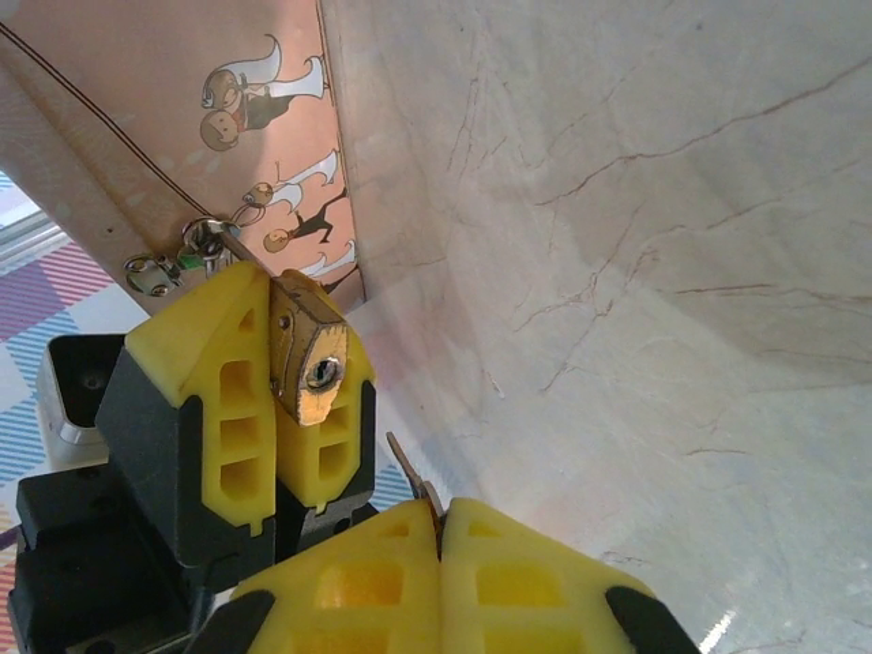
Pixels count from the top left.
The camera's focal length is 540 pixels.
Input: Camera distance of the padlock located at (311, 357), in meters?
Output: 0.13
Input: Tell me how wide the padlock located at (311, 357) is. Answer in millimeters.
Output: 20
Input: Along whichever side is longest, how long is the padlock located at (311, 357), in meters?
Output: 0.04
